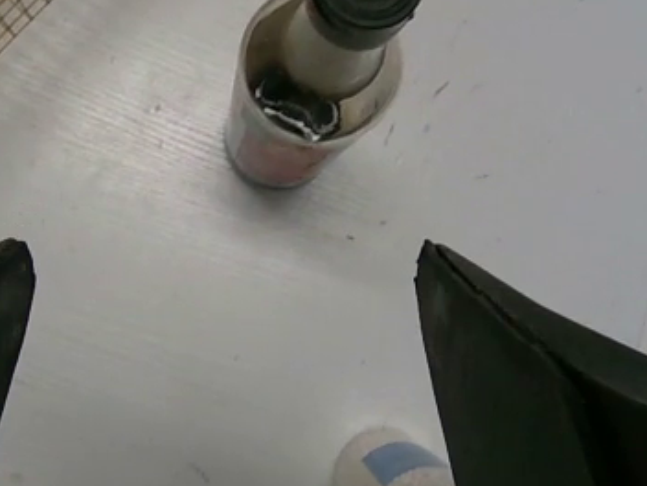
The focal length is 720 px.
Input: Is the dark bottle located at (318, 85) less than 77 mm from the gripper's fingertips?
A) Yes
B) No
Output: B
